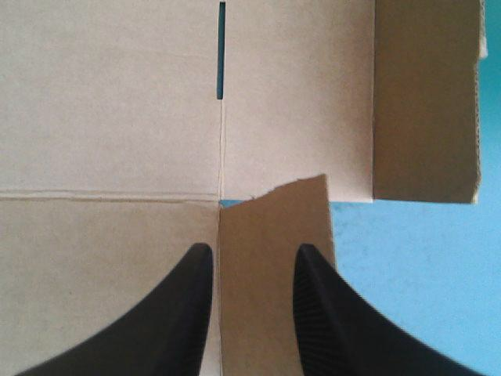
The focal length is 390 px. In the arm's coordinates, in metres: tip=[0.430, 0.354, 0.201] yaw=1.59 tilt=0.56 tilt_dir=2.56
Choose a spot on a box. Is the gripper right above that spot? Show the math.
Box: pixel (124, 150)
Where the gripper would land: (187, 240)
Gap right in the picture ~ -0.038 m
Gap up in the picture ~ 0.050 m
Picture right, in the arm's axes = (cos(yaw), sin(yaw)) = (cos(1.59), sin(1.59)) = (-0.019, 1.000)
Picture up, in the arm's axes = (-sin(yaw), cos(yaw)) = (-1.000, -0.019)
Move = gap right * picture right + gap up * picture up = -0.038 * (-0.019, 1.000) + 0.050 * (-1.000, -0.019) = (-0.049, -0.039) m
Target = tip + move = (0.430, 0.354) + (-0.049, -0.039) = (0.381, 0.315) m
Distance to move = sqrt((-0.049)**2 + (-0.039)**2) = 0.063 m
Lined up (within 0.02 m)? 0.063 >= 0.02, so no
